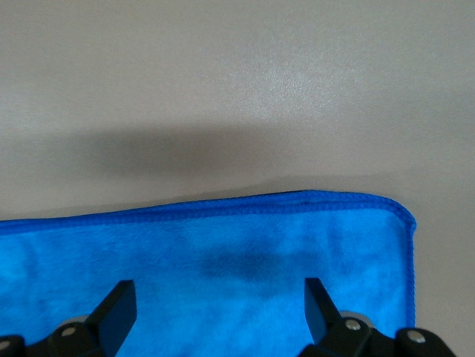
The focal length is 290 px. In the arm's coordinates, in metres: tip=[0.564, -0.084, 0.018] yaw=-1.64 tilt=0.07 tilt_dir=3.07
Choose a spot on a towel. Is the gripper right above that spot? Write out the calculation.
Towel: at (218, 268)
Where the gripper would land: (222, 265)
Offset right in the image ≈ -0.002 m
Offset up in the image ≈ -0.002 m
Image right, in the arm's axes = (cos(yaw), sin(yaw)) = (cos(-1.64), sin(-1.64)) = (-0.069, -0.998)
Image up, in the arm's axes = (-sin(yaw), cos(yaw)) = (0.998, -0.069)
Move = offset right × image right + offset up × image up = -0.002 × (-0.069, -0.998) + (-0.002) × (0.998, -0.069) = (-0.002, 0.002) m
Target = tip + move = (0.564, -0.084) + (-0.002, 0.002) = (0.562, -0.082) m
Distance to move = √((-0.002)² + 0.002²) = 0.003 m
Lined up (within 0.02 m)? 0.003 < 0.02, so yes
